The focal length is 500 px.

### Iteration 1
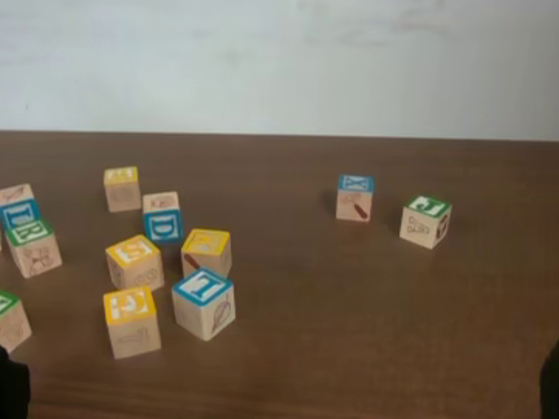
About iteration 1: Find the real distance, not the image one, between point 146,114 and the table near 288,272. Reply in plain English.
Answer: About 33.2 centimeters.

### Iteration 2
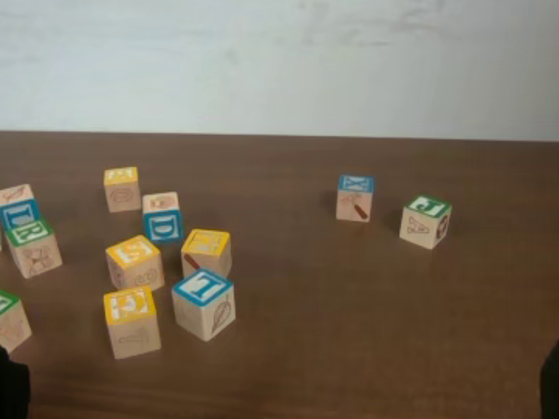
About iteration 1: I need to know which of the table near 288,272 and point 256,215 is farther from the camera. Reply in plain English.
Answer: That would be point 256,215.

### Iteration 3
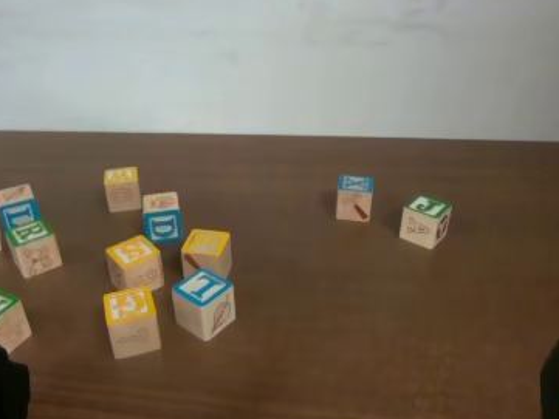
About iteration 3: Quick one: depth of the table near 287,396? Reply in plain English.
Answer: 29.8 centimeters.

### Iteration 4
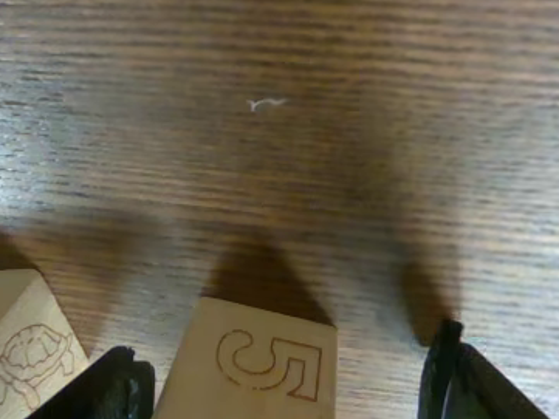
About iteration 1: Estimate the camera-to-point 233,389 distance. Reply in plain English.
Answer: The camera is 30.1 centimeters from point 233,389.
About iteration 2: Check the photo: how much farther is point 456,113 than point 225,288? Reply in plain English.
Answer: Estimated 27.0 centimeters.
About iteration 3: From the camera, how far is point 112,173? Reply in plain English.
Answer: Roughly 46.8 centimeters from the viewpoint.
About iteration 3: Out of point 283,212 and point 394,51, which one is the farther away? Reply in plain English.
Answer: Point 394,51, by depth.
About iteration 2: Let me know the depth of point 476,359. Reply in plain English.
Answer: The camera is 32.4 centimeters from point 476,359.
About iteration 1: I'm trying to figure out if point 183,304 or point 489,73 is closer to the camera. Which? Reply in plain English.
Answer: That's point 183,304.
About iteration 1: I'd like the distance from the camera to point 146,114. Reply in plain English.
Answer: That's 62.2 centimeters.
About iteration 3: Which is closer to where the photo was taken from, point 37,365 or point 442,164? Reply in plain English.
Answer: Looks like point 37,365.
